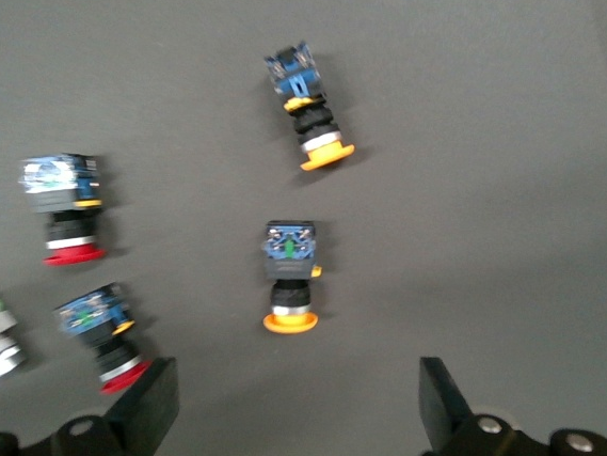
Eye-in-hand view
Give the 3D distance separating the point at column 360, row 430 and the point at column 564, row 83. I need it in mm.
~315 mm
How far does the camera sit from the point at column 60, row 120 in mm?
~316 mm
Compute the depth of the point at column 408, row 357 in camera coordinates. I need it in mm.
~333 mm
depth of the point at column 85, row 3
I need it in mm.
~301 mm
